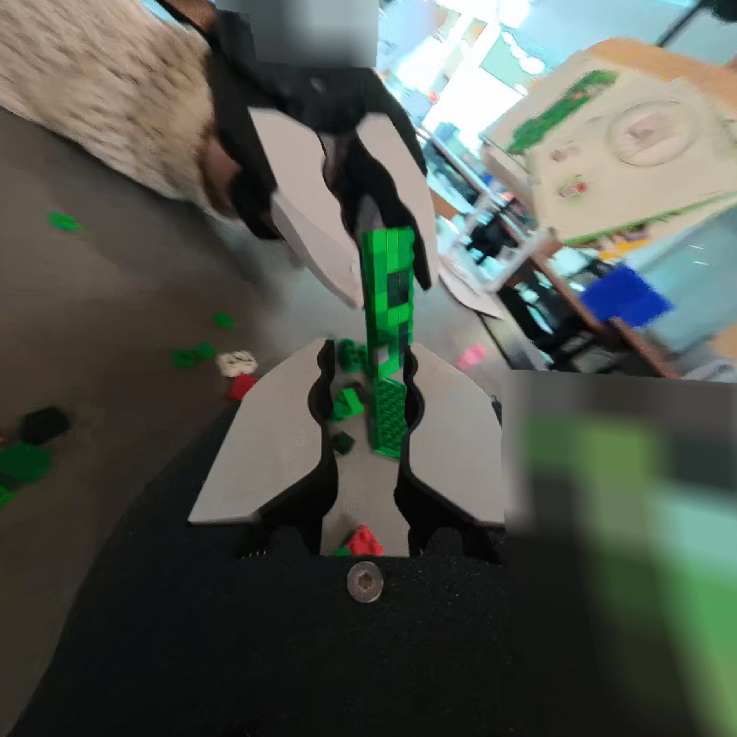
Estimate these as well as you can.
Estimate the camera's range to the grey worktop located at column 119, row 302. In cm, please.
15.1
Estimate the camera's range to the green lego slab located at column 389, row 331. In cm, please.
14.1
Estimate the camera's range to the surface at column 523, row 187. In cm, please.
45.0
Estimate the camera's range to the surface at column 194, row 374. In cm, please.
15.2
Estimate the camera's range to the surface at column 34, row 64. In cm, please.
16.9
